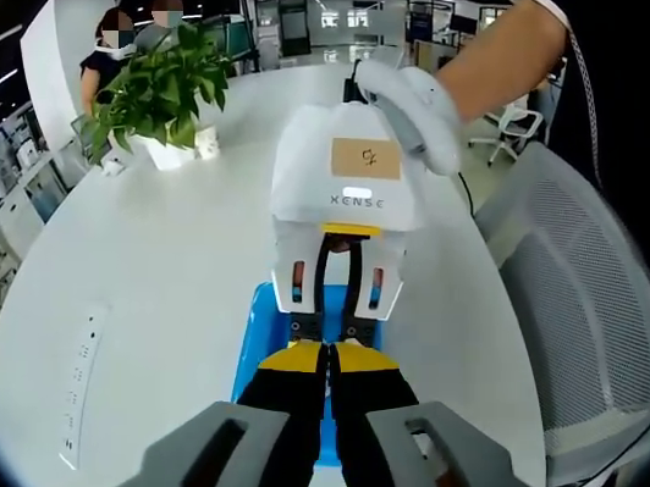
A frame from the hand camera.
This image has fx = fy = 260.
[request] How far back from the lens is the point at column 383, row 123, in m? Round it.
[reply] 0.09 m
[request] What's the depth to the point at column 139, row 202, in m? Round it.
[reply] 0.46 m
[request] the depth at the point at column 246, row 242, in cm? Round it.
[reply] 36 cm
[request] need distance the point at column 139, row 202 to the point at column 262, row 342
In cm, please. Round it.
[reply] 46 cm
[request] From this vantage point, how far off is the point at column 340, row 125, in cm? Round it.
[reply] 9 cm
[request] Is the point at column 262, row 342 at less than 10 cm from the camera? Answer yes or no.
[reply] no
